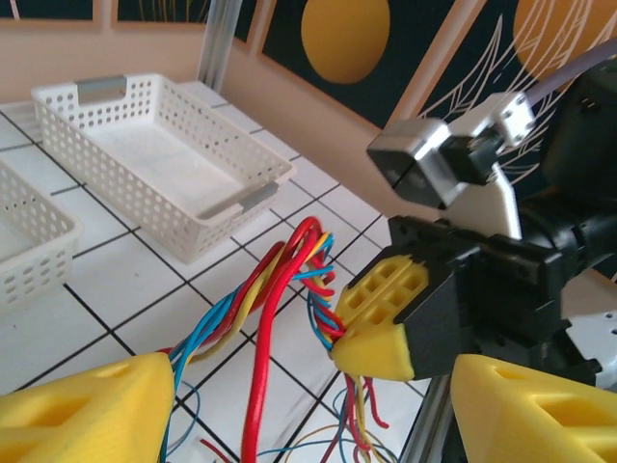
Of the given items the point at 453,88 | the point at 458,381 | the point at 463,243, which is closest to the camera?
the point at 458,381

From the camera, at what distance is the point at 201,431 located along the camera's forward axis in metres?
0.34

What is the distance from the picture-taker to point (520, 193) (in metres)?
0.65

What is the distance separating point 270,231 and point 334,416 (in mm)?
273

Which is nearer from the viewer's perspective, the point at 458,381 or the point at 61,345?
the point at 458,381

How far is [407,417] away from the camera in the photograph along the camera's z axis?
0.43 meters

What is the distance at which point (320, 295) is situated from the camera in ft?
0.54

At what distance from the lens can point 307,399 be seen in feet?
1.31

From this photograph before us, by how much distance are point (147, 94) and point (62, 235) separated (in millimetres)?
363

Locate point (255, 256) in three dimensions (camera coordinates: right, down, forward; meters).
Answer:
(-0.069, 0.031, 0.522)

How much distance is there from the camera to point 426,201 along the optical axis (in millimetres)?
195

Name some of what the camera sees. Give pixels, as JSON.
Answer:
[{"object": "cables", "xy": [279, 282]}]

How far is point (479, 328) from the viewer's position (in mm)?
201

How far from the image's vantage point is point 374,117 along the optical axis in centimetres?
72.6

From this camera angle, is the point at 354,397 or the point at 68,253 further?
the point at 68,253

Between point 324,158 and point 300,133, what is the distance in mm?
76

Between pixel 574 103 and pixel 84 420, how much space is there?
0.24 meters

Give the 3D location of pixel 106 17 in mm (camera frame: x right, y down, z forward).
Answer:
(-322, -347, 607)
